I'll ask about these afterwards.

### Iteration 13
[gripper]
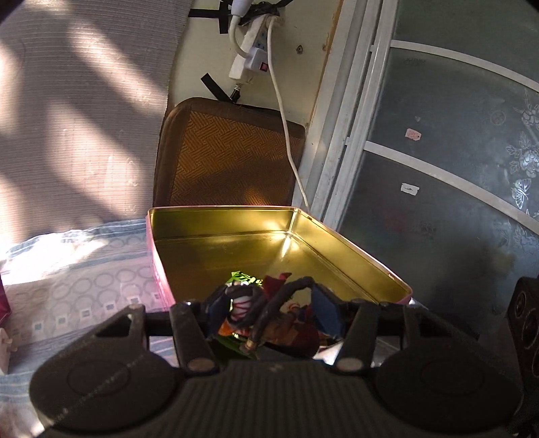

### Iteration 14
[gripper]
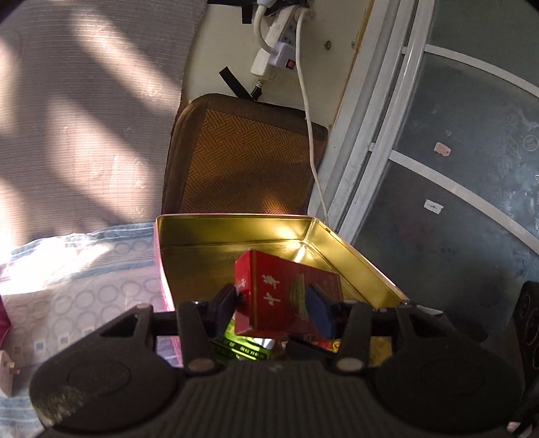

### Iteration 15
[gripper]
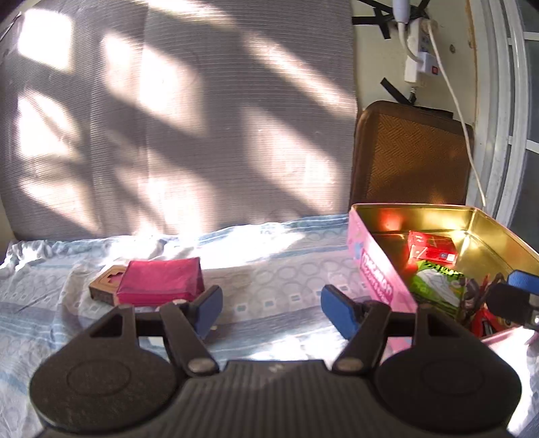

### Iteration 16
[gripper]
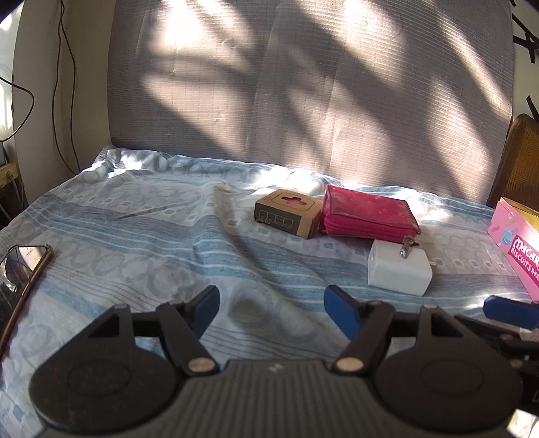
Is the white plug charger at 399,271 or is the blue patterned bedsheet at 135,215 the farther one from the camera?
the blue patterned bedsheet
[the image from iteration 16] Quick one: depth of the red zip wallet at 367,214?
0.229 m
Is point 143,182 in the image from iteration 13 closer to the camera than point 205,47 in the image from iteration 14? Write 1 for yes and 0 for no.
0
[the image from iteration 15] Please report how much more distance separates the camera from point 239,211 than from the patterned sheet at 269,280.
0.105 m
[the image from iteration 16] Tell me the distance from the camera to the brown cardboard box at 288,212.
0.257 m
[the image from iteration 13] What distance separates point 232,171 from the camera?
0.489 m
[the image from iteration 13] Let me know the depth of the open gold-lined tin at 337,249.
0.447 m
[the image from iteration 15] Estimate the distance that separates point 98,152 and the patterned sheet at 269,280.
0.363 m
